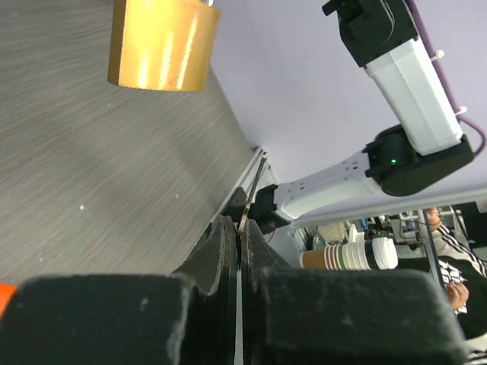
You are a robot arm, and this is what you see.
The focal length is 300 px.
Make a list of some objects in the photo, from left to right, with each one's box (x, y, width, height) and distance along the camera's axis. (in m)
1. gold metal cup: [107, 0, 113, 92], 0.138 m
2. stacked paper cup: [300, 237, 98, 33], 0.841 m

